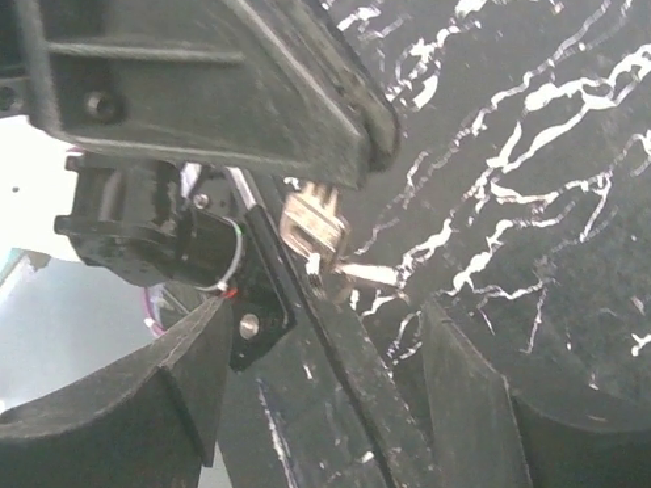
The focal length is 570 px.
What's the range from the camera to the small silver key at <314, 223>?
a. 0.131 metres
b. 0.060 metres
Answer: a.
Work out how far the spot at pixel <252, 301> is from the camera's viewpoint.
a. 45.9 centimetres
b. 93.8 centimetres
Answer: a.
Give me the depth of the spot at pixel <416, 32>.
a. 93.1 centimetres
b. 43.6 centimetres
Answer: b.
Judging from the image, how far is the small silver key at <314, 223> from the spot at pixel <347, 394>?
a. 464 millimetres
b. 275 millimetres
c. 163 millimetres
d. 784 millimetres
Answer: b.
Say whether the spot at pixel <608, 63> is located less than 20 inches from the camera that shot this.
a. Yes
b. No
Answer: a.
